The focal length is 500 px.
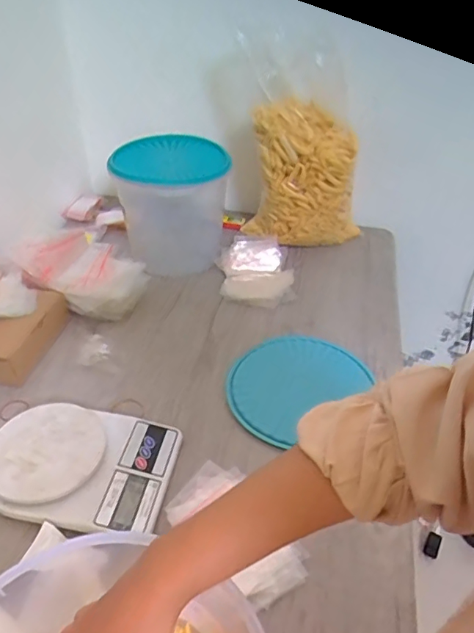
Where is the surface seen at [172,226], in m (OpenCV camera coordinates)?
(-0.116, -0.162, 0.903)

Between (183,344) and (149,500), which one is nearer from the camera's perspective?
(149,500)

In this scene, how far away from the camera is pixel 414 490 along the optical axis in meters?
0.302

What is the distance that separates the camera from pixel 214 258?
95.6 cm

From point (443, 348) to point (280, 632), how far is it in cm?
104.6

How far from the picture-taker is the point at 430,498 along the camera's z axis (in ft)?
0.975

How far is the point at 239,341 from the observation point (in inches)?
32.77

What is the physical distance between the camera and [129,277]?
2.796 ft

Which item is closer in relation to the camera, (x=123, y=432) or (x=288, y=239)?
(x=123, y=432)

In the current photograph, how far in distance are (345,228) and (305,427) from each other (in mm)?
761

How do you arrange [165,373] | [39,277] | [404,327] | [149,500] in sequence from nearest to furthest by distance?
[149,500], [165,373], [39,277], [404,327]

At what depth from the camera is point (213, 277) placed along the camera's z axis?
0.929m

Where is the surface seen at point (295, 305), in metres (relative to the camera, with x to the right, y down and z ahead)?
(0.103, -0.019, 0.888)

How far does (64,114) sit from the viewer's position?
1097 mm

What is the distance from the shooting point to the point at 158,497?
0.571m

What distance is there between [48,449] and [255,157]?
0.626m

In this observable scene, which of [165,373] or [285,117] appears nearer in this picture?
[165,373]

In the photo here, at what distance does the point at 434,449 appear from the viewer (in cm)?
30.5

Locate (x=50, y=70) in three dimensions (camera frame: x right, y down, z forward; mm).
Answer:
(-387, -512, 1041)

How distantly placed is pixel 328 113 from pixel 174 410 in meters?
0.604

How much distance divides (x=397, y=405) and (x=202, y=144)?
2.389 ft

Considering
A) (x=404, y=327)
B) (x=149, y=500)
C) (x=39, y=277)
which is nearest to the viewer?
(x=149, y=500)

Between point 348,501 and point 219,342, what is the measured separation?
513 mm
